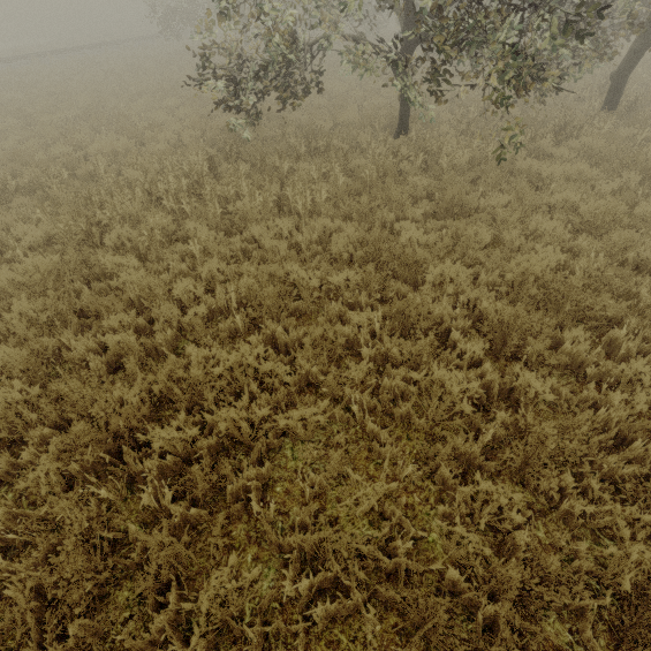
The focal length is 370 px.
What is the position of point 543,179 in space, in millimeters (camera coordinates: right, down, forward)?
(4927, -3319, 8626)

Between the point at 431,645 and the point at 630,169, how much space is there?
1054 cm

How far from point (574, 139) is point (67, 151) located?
13606 mm

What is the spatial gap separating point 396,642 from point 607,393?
11.8 ft

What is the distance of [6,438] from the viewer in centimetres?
379

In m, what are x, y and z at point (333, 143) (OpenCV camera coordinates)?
(0.20, -4.89, 10.06)

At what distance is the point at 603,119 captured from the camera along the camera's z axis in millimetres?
10338

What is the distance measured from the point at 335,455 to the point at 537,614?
1896 mm

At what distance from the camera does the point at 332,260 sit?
21.3 ft

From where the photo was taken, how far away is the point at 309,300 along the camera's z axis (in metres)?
5.80

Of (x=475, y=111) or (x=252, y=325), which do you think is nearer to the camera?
(x=252, y=325)

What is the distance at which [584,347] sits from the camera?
462 centimetres

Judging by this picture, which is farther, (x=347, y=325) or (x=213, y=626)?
(x=347, y=325)

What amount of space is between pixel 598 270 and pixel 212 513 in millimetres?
6389

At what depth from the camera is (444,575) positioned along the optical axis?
303 centimetres

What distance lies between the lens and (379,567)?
3081mm

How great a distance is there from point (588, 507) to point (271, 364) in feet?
10.3

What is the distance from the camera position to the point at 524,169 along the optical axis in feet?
28.1

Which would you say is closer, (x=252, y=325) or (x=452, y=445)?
(x=452, y=445)

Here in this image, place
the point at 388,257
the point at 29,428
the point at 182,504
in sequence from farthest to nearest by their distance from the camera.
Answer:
1. the point at 388,257
2. the point at 29,428
3. the point at 182,504

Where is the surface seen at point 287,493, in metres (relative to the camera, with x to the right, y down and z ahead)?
(-0.38, 1.65, 3.56)

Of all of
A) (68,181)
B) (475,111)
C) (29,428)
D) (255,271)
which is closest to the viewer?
(29,428)

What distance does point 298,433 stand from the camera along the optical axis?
3794mm
